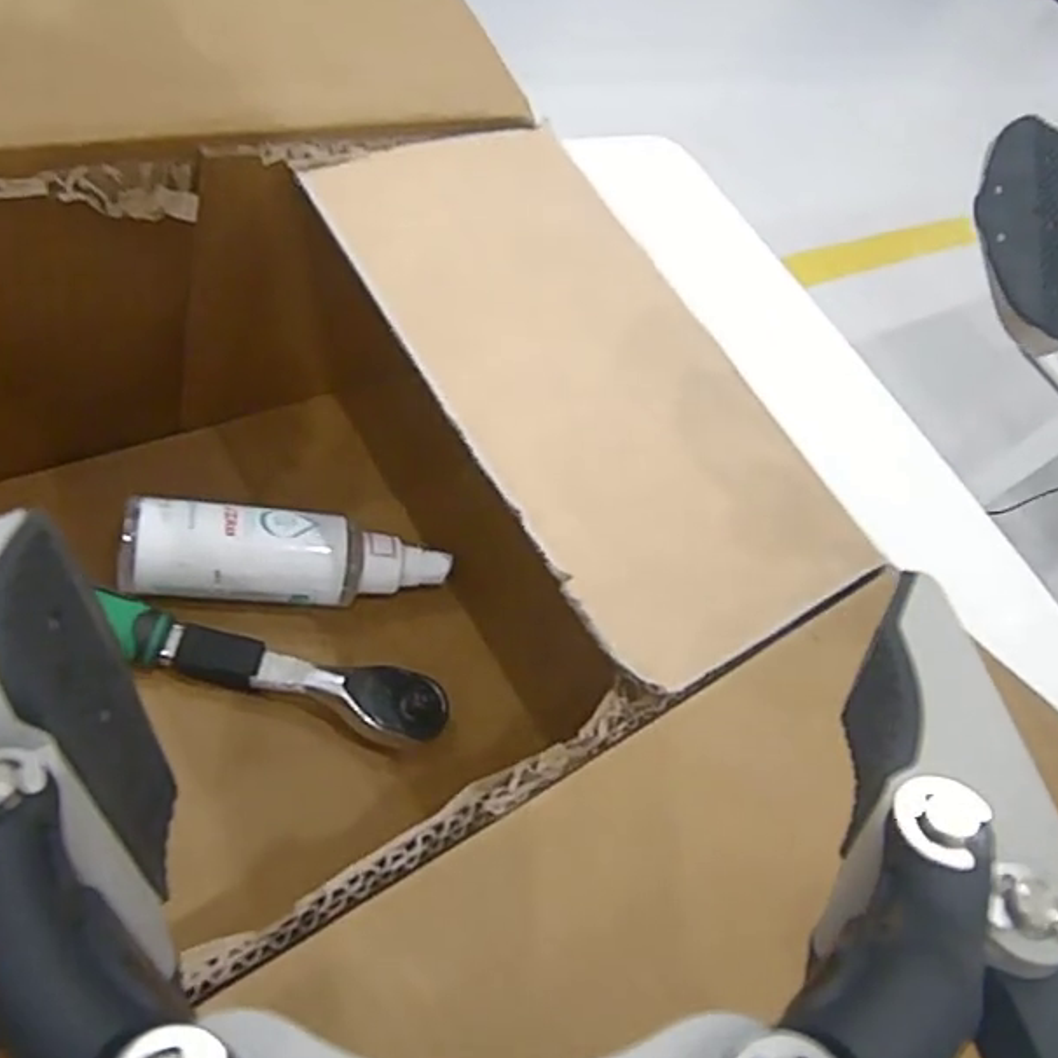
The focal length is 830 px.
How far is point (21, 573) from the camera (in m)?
0.100
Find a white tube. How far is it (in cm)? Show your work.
Location: (175, 549)
Opposite edges: (118, 544), (449, 568)
Apparent size = √((449 - 118)² + (568 - 544)²) = 332 px
Physical size ≈ 14.0 cm
Depth = focal length × physical size / apparent size = 830 × 14.0 / 332 = 35.0 cm
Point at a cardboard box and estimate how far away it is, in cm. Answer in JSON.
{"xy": [67, 196], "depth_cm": 26.0}
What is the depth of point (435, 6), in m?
0.350
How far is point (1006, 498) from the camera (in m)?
1.677
